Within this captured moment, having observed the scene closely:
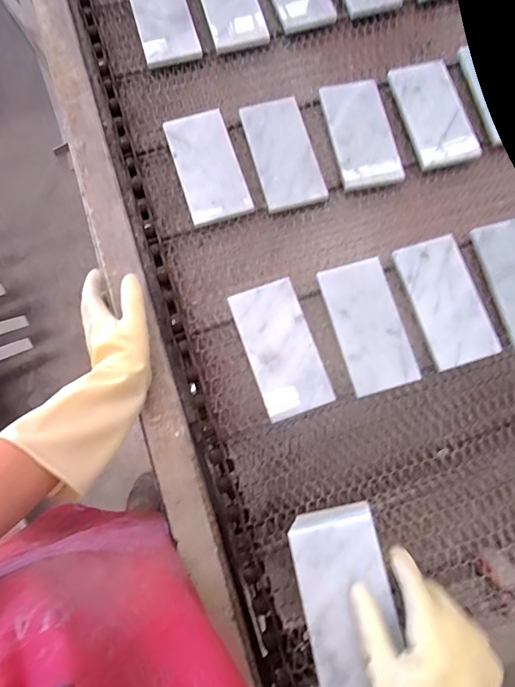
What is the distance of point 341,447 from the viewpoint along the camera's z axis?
49.1cm

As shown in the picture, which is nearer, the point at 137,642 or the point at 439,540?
the point at 137,642

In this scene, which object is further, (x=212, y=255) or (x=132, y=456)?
(x=132, y=456)

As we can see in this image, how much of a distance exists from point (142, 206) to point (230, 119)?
0.190 m

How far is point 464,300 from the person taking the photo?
1.690 ft

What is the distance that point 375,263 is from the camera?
52.3 cm

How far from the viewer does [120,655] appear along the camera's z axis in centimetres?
26.6

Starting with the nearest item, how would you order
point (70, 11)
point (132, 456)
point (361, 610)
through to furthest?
point (361, 610)
point (70, 11)
point (132, 456)

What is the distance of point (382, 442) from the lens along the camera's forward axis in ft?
1.606

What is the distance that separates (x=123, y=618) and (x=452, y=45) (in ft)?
2.715

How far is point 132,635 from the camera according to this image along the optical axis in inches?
11.56

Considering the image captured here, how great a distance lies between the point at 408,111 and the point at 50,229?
53.34 inches

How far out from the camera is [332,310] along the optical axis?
506mm

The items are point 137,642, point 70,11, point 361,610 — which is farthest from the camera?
point 70,11

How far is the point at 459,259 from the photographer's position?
52.5 cm

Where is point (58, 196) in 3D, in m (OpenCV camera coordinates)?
(-0.734, -0.542, 1.542)

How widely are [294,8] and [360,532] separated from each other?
29.06 inches

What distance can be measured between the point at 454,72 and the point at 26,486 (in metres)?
0.758

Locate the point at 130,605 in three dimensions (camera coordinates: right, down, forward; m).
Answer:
(-0.098, 0.202, 0.322)

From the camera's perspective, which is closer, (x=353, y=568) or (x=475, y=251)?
(x=353, y=568)

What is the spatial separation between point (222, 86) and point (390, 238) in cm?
33.5

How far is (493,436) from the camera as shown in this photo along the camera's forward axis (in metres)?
0.499

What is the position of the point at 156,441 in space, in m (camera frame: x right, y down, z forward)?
(-0.115, 0.111, 0.474)
